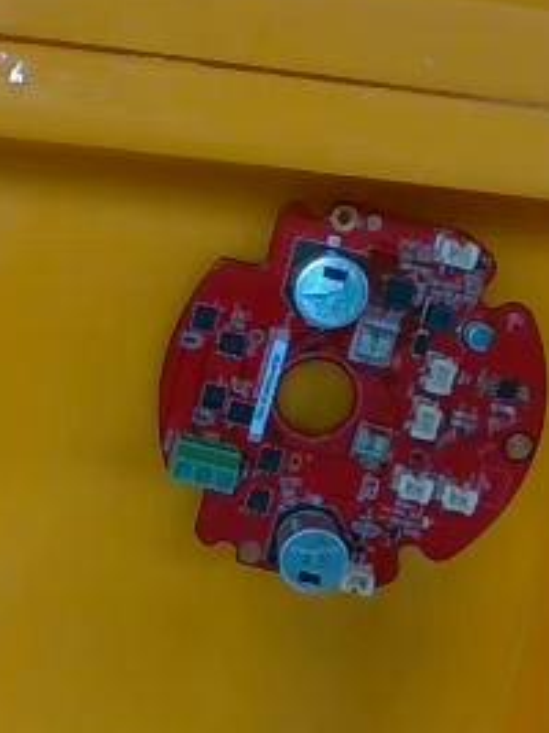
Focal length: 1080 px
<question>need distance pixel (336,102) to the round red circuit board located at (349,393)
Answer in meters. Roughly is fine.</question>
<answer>0.09 m</answer>
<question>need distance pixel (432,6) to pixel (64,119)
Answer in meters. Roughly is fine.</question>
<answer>0.06 m</answer>
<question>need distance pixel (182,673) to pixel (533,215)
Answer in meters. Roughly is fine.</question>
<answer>0.15 m</answer>
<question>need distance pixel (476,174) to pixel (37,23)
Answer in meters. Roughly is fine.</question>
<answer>0.08 m</answer>
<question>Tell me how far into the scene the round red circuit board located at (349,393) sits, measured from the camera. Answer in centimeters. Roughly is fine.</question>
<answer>27 cm</answer>
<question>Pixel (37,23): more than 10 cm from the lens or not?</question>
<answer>yes</answer>
